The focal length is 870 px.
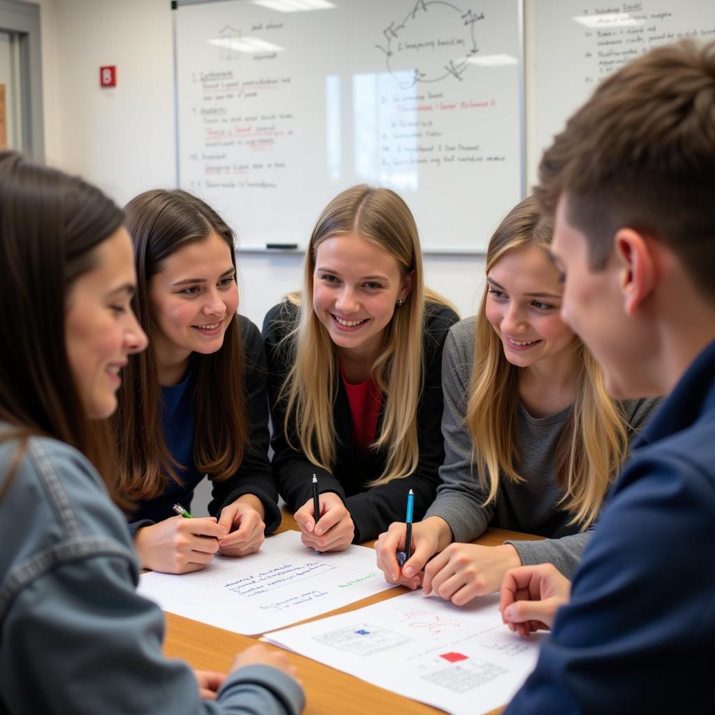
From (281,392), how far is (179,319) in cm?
37

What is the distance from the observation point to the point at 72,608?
0.67 m

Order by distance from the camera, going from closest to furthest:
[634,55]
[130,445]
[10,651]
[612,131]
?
[10,651] < [612,131] < [130,445] < [634,55]

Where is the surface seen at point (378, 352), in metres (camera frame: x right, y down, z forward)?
(0.05, -0.01, 2.09)

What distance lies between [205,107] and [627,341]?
3.79 m

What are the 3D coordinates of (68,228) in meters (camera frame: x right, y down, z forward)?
(-0.26, -0.12, 0.80)

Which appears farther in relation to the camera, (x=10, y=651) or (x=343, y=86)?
(x=343, y=86)

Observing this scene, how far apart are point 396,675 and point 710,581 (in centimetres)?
51

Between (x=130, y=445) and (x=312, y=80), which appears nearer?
(x=130, y=445)

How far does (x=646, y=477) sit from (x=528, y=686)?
21 cm

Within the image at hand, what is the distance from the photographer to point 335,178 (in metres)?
3.97

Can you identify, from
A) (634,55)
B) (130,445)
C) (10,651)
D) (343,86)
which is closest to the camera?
(10,651)

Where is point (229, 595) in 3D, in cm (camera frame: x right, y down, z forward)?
(-20, 37, 136)

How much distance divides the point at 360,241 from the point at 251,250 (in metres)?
2.33

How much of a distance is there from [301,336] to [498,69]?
1962 mm

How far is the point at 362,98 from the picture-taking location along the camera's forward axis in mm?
3840

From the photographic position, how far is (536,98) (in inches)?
136

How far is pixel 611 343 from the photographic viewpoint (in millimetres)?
825

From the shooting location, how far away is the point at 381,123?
3.81 m

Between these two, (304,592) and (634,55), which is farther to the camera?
(634,55)

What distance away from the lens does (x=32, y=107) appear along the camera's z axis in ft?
14.9

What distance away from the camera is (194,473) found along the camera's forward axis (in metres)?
1.88

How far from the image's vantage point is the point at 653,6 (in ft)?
10.5
